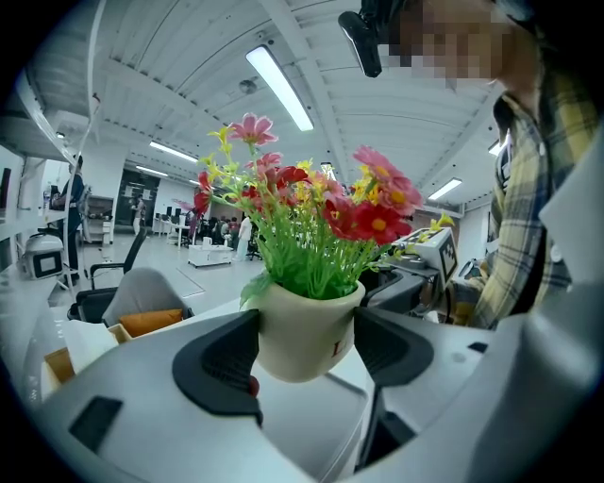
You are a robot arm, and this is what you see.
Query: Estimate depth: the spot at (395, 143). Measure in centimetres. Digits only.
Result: 201.7
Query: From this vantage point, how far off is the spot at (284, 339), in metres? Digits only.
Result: 0.098
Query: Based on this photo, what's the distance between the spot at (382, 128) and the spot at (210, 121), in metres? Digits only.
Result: 3.478
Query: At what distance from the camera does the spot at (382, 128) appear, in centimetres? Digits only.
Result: 180.9
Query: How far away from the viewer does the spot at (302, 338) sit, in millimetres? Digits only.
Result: 97
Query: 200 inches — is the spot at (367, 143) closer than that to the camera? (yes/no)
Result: Yes.
